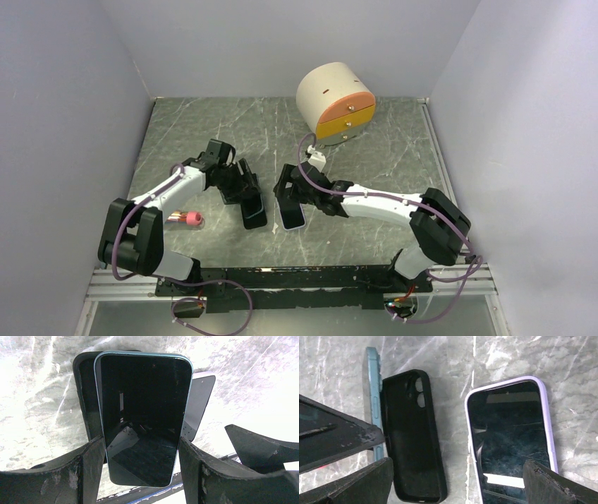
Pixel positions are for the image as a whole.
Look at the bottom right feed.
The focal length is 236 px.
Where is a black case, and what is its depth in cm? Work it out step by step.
Location: (414, 435)
Endpoints: (401, 373), (422, 503)
Apparent size = sqrt((422 - 401)**2 + (503 - 373)**2) = 132 px
Actual size ~ 15.3 cm
Depth = focal length * actual size / apparent size = 236 * 15.3 / 132 = 27.4 cm
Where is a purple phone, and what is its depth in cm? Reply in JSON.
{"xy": [512, 462], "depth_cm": 20.9}
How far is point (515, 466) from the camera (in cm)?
20.8
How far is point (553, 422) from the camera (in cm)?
19.9
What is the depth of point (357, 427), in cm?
18.1
